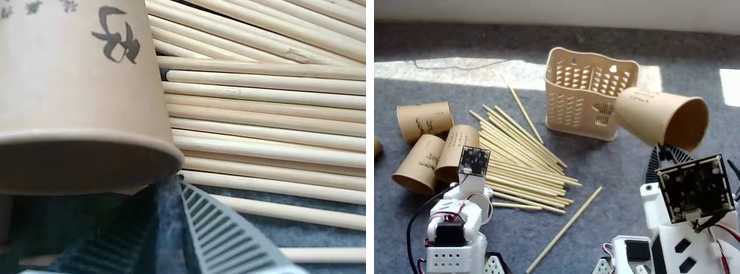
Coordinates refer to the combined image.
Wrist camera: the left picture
Can you tell me which is farther away, pixel (145, 30) or pixel (222, 241)?

Pixel (145, 30)

Could you check if the chopsticks @ (291, 114) is closer to the camera than 30 cm? Answer yes or no.

Yes

How far off is pixel (261, 212) from whoever took this picture? A rough figure will do.

13 cm

What is the distance between the camera and pixel (304, 182)? A rough figure will do.

13 cm

For this image, determine the depth of pixel (308, 172). A rough figure will do.

13 cm

Find the depth of pixel (289, 250). A rough figure will do.

13 cm

Pixel (284, 196) is how far from the camera? A rough figure will do.

14 cm

